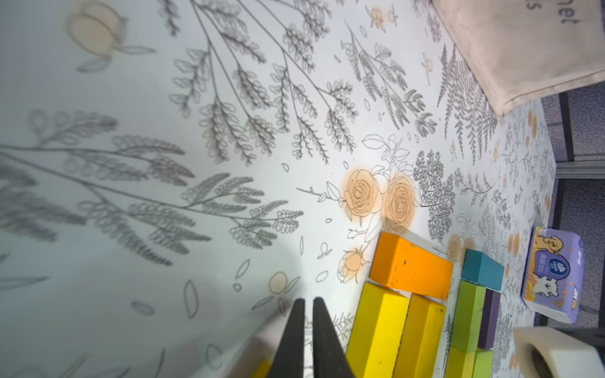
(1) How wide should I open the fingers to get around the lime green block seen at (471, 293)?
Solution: approx. 0.025 m
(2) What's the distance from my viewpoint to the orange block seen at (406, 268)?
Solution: approx. 0.133 m
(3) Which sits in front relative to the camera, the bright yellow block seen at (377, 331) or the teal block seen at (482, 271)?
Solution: the bright yellow block
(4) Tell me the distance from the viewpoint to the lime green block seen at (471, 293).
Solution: approx. 0.210 m
